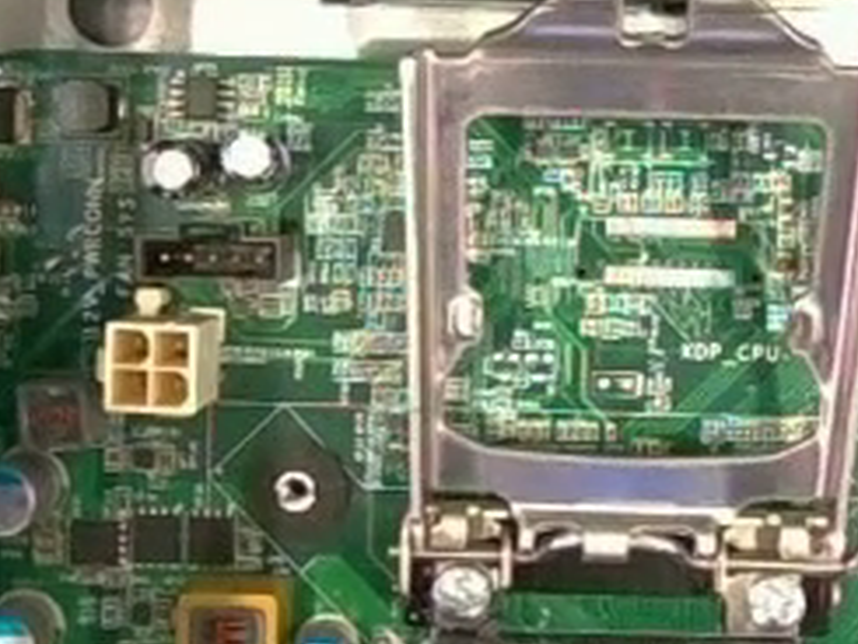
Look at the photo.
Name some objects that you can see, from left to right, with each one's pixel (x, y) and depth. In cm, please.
- cylindrical capacitor: [173, 169]; 14.6 cm
- cylindrical capacitor: [250, 155]; 15.0 cm

